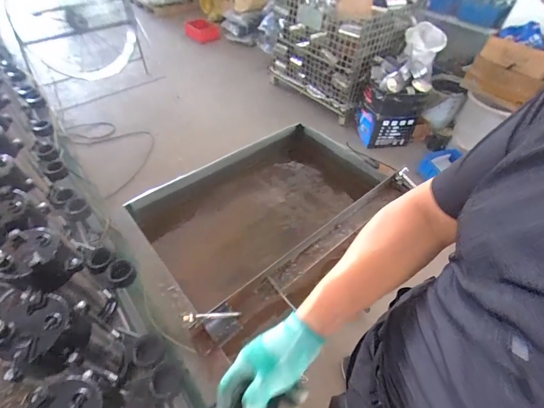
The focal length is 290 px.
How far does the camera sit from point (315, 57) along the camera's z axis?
211.9cm

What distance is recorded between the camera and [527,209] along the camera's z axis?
21.2 cm

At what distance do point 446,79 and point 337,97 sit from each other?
33.39 inches

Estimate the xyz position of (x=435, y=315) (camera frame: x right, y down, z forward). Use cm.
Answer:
(17.4, 12.0, 30.9)

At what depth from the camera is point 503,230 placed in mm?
226

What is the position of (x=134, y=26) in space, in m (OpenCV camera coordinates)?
(-0.953, -1.231, 2.004)

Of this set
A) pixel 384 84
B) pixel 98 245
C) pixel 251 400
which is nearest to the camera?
pixel 251 400

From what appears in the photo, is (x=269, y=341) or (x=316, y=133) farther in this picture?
(x=316, y=133)

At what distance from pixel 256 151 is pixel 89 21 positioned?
1.84 meters

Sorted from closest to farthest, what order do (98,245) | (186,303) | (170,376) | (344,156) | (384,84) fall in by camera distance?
(170,376)
(186,303)
(344,156)
(98,245)
(384,84)

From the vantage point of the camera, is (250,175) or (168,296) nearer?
(168,296)

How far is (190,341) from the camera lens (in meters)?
0.59

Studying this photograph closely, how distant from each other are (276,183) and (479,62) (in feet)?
5.01

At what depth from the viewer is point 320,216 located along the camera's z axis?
0.96 meters

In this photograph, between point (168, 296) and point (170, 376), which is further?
point (168, 296)

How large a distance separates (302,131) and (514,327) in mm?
944

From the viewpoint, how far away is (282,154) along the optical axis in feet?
3.50

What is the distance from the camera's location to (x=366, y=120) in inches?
77.65

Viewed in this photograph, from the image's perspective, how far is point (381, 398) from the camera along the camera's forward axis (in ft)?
1.22

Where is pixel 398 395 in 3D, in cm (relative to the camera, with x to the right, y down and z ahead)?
(14.7, 22.3, 33.7)

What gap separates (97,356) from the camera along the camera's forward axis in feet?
1.49

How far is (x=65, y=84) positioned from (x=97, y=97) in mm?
222

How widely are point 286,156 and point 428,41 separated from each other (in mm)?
1482
